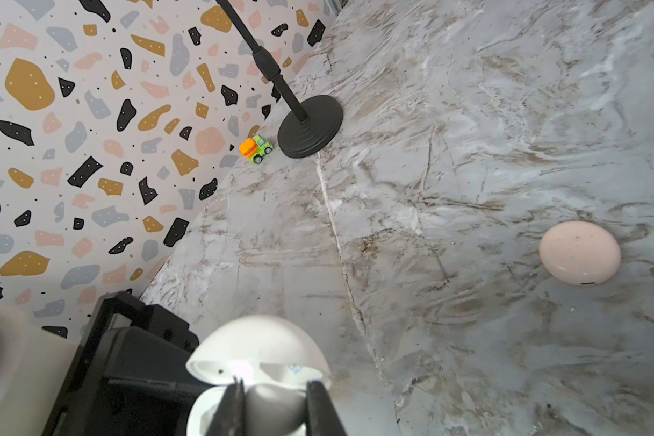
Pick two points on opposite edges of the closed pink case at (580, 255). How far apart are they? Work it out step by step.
True span ≈ 4.8 cm
Edges: (580, 220), (580, 285)
Span in the image = 285 - 220 = 65 px
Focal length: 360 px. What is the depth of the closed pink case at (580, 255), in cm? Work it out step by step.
Distance = focal length × true span / span in the image = 360 × 4.8 / 65 = 26.6 cm
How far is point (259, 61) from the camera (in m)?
0.502
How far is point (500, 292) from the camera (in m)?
0.314
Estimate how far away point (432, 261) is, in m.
0.362
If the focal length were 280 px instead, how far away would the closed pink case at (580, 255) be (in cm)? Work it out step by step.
Distance = focal length × true span / span in the image = 280 × 4.8 / 65 = 20.7 cm
